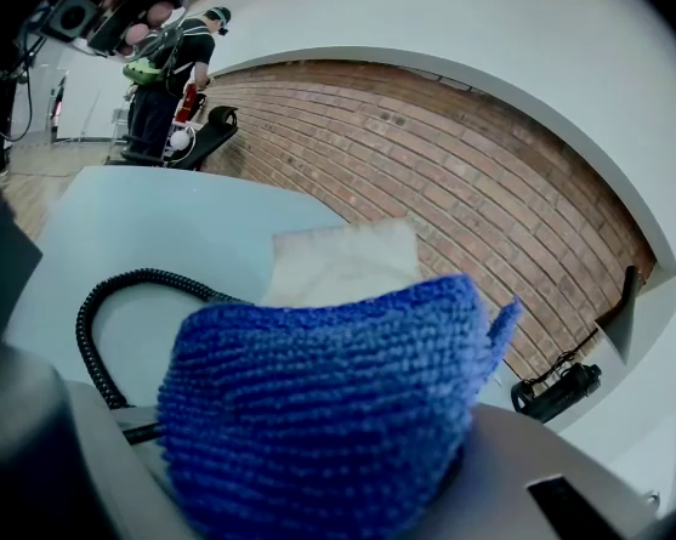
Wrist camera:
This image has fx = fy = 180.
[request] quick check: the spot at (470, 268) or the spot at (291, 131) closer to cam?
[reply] spot at (470, 268)
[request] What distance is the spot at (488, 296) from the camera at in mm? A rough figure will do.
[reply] 478
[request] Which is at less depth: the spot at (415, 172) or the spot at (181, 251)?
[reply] spot at (181, 251)
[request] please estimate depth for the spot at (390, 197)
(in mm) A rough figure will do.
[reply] 630
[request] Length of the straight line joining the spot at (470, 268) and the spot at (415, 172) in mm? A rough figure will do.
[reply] 371
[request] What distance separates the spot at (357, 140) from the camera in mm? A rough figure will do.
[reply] 674
